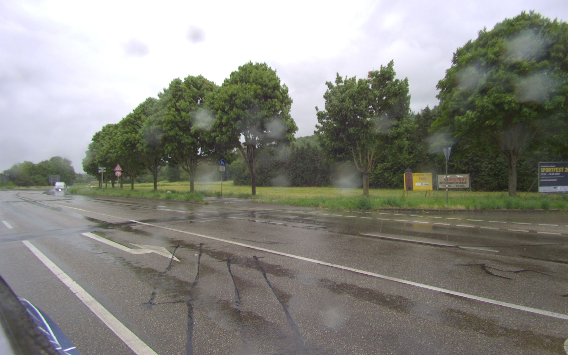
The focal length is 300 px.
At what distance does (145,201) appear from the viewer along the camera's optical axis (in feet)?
82.3

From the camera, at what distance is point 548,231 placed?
836 centimetres

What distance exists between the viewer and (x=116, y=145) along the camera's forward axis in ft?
124

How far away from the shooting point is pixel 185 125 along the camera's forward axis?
3380cm

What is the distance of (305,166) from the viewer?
59.4m

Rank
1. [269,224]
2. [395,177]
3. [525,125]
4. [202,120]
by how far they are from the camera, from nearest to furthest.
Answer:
[269,224]
[525,125]
[202,120]
[395,177]

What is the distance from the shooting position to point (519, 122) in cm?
1853

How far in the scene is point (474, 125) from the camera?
65.8 feet

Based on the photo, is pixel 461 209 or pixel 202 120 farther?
pixel 202 120

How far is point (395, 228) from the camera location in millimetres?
14954

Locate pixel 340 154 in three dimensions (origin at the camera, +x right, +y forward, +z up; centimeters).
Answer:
(450, 2193, 160)

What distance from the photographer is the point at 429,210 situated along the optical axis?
14.4 metres

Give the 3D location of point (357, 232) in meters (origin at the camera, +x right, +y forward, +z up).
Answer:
(5.52, 20.99, -3.89)

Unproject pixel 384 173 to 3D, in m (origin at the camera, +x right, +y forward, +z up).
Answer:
(15.62, 43.90, 0.37)

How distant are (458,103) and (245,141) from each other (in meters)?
15.8

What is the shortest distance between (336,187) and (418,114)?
17361mm

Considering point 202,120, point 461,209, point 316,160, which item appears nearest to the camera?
point 461,209

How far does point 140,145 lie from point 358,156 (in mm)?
25981

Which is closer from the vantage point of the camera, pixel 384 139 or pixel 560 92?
pixel 560 92

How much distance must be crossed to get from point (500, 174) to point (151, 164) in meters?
43.2

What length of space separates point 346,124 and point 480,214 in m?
9.44

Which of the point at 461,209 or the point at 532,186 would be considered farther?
the point at 532,186

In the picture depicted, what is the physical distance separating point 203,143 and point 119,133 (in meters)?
21.5
